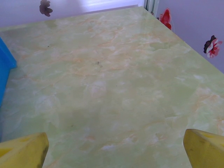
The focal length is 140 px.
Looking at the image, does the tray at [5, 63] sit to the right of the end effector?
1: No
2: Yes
1
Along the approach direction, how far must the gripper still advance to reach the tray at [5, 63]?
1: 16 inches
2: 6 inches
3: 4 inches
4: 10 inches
2
